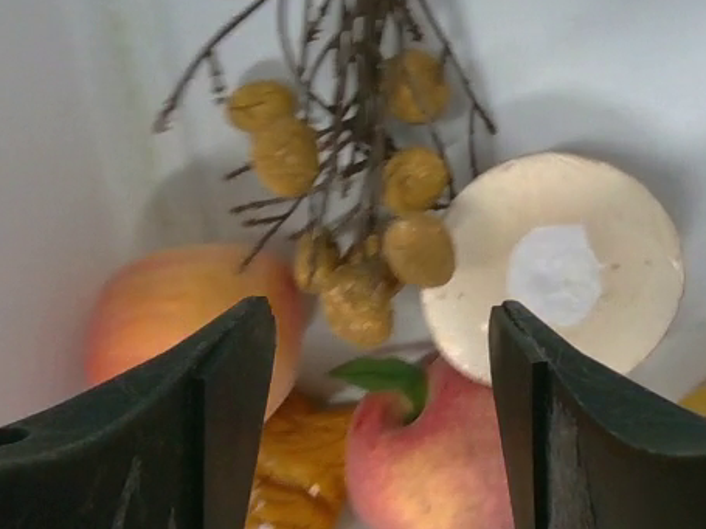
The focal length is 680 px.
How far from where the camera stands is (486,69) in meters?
0.212

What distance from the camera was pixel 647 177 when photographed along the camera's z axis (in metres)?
0.211

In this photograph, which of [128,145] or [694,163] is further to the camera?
[128,145]

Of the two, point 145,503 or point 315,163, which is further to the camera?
point 315,163

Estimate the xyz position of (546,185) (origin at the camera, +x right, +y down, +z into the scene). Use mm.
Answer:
(58, -23, 195)

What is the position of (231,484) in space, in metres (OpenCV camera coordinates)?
(-0.020, 0.037, 0.118)

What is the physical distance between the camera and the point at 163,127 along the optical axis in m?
0.251

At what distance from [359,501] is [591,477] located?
165 mm

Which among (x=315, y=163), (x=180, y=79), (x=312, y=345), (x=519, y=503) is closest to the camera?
(x=519, y=503)

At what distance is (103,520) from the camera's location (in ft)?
0.232

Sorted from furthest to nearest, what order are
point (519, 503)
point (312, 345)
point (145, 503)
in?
1. point (312, 345)
2. point (519, 503)
3. point (145, 503)

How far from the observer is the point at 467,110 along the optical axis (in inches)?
8.61

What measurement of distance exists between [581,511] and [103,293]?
196mm

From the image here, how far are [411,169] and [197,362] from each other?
11.2 centimetres

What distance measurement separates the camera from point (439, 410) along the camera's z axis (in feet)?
0.685

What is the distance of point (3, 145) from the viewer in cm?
20.6

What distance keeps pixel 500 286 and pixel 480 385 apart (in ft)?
0.109

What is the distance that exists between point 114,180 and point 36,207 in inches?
1.63

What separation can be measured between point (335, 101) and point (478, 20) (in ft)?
0.172

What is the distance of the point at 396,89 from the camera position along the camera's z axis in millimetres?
206

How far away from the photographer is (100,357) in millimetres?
226

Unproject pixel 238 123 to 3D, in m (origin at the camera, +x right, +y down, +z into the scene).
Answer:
(-0.039, -0.048, 0.231)

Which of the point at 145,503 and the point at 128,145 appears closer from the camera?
the point at 145,503
